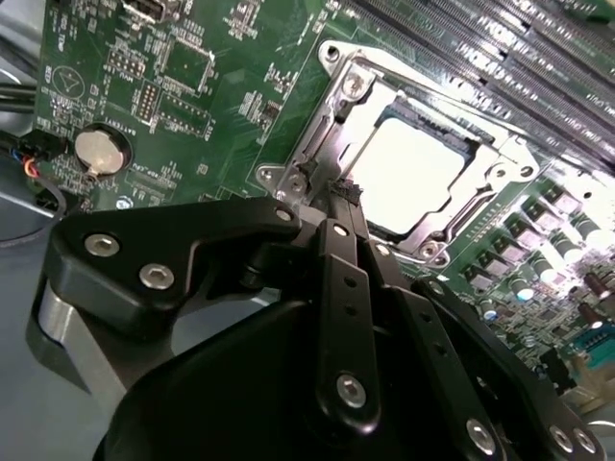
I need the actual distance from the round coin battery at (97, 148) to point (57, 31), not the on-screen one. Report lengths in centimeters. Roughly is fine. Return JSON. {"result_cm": 4}
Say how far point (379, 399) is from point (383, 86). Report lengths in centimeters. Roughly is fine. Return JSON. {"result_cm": 11}
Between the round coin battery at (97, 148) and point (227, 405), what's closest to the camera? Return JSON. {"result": "point (227, 405)"}
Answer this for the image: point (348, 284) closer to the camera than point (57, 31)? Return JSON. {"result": true}
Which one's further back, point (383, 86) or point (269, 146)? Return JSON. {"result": "point (269, 146)"}
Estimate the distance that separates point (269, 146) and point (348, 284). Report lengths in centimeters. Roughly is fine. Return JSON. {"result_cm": 8}
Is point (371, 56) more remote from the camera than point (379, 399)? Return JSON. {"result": true}
